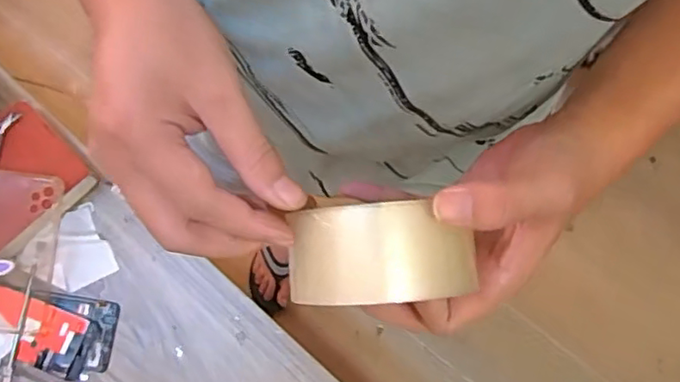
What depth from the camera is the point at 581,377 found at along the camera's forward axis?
135.1 cm

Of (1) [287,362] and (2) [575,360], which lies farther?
(2) [575,360]

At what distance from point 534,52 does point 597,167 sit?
0.09m

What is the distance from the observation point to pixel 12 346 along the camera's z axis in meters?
0.61

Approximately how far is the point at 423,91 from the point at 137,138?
0.499 feet

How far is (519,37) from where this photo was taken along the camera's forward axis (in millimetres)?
287

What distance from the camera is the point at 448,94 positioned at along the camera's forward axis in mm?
338

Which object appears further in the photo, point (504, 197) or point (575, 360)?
point (575, 360)

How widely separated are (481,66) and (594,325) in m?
1.23

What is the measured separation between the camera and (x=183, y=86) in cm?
28.9

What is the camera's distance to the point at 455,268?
31.6 centimetres

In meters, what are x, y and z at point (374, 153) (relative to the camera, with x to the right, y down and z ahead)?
(0.022, -0.024, 0.417)

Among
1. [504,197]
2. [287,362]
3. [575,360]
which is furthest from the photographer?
[575,360]

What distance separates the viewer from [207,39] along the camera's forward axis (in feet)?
0.99

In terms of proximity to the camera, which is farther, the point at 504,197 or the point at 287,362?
the point at 287,362

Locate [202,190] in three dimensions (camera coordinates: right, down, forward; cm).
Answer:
(-6.5, 0.0, 29.0)

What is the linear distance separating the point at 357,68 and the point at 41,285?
1.501 feet

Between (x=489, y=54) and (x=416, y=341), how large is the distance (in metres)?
1.13

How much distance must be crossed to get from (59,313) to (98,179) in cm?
14.7

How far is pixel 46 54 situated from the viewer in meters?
1.45

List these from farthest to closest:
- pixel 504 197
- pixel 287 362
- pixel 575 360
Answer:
pixel 575 360, pixel 287 362, pixel 504 197

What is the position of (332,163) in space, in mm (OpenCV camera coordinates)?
(-7, -22, 512)

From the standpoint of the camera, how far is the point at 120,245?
25.48 inches
